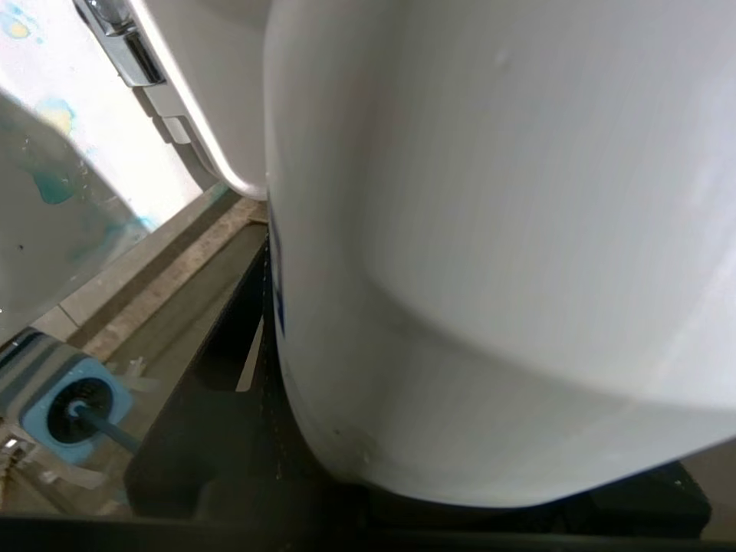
> Distance to the brush at column 82, row 417 exceeds distance to pixel column 86, row 129 by how much? [cm] Round it. Spell it out.
twenty-eight centimetres
> depth from camera for pixel column 212, row 87
[cm] Round it. Spell it out.
twenty-six centimetres
> I want to know how far pixel column 155, row 213 is from the camera. [cm] Round it. Spell it out.
thirty-two centimetres
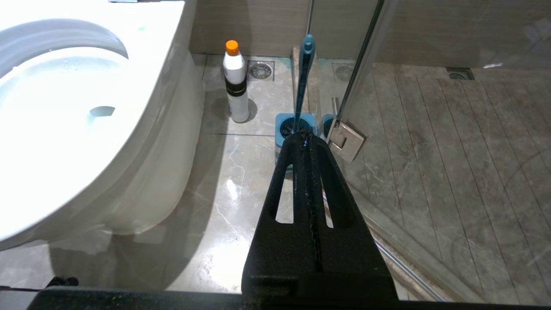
> Distance to pixel column 289, row 82 exceeds distance to the brush holder at column 289, row 125 by how much? [cm] Round it. Spell it out.
thirty centimetres
> depth from camera for pixel column 224, row 281
[cm] Round it. Spell it out.
sixty-six centimetres
> I want to know how far pixel column 86, row 173 is from the camera. [cm] Round it. Spell it out.
thirty-five centimetres
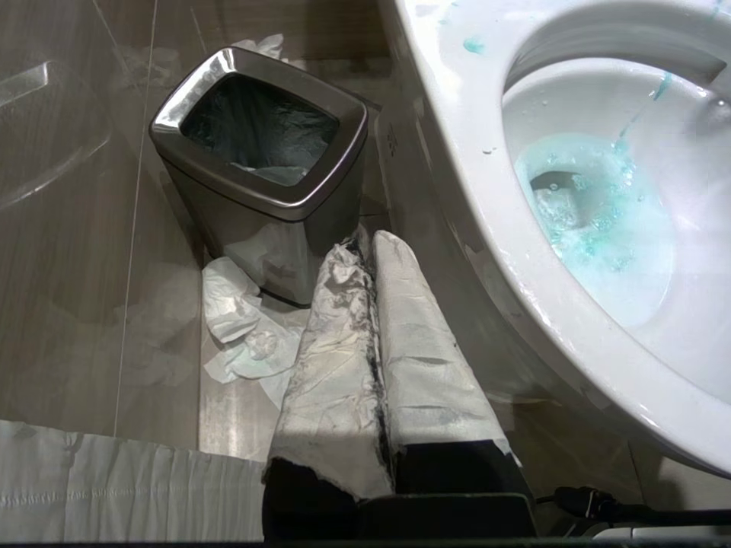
> Distance to pixel column 668, row 309 exceeds distance to the bowl at column 463, row 153 by how much? [cm] Round it. Spell it out.
eleven centimetres
> depth from camera for pixel column 318, row 134
[cm] Round it. Spell it out.
sixty-three centimetres
> I want to know how far pixel column 226, row 308 is from the camera. [cm] Round it. Spell it out.
seventy-five centimetres
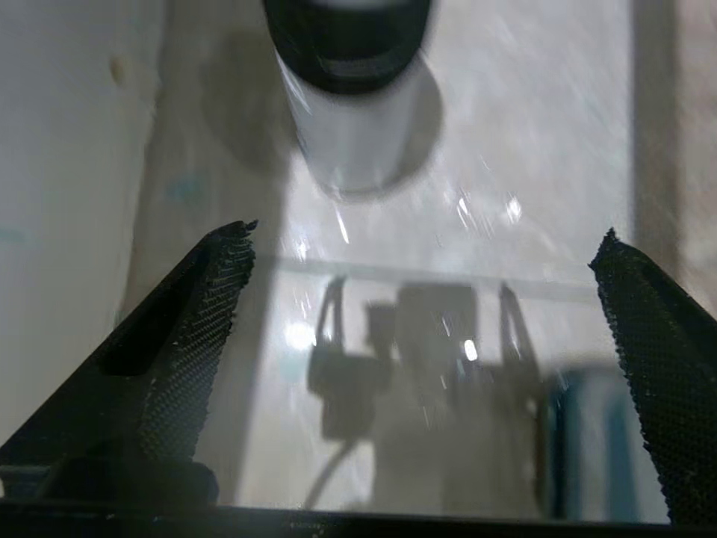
> depth from camera for pixel column 408, row 447
[cm] Round it. Spell it out.
twenty-five centimetres
> I want to know how far pixel column 178, row 151 is from the camera. [cm] Round it. Spell it out.
twenty-eight centimetres
